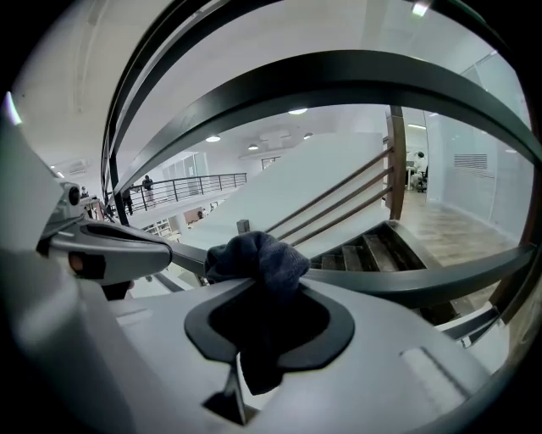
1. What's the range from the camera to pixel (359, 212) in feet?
Around 4.2 feet
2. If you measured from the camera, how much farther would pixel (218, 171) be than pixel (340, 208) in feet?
Around 16.5 feet
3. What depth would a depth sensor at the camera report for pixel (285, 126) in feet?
Around 18.0 feet
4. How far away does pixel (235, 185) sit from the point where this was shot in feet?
Around 24.8 feet
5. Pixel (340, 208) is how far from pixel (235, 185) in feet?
Around 23.4 feet
